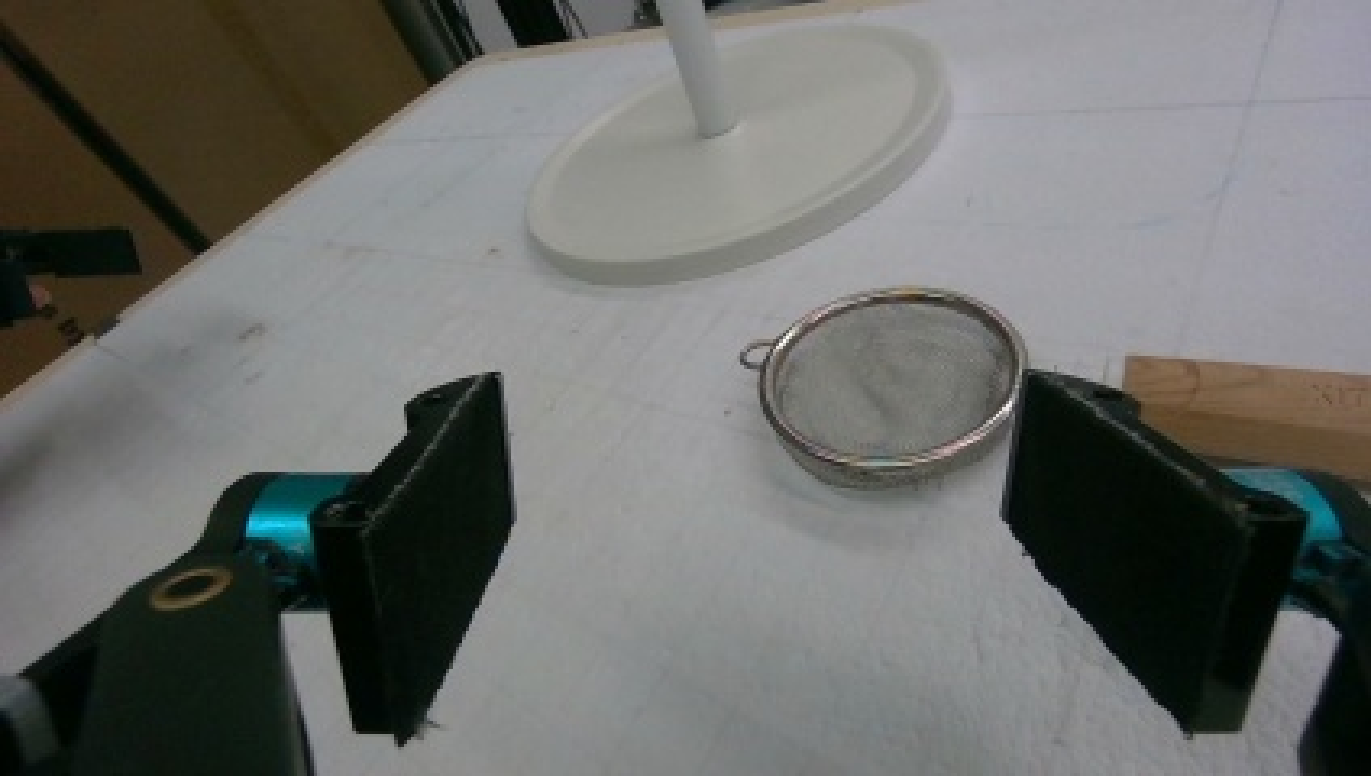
- width (the bowl at pixel x=894, y=383): 0.070 metres
- the handle at pixel x=1246, y=396 distance from lens: 0.143 metres
- dist the handle at pixel x=1246, y=396 to the bowl at pixel x=894, y=383: 0.080 metres
- depth at the bowl at pixel x=894, y=383: 0.201 metres
